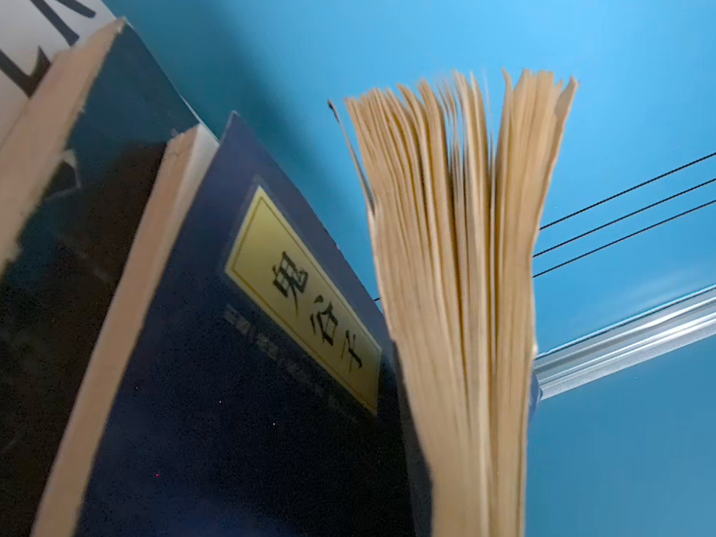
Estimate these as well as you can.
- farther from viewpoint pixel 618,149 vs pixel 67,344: pixel 618,149
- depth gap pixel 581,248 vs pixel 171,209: 35 cm
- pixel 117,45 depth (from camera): 15 cm
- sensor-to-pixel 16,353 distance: 10 cm
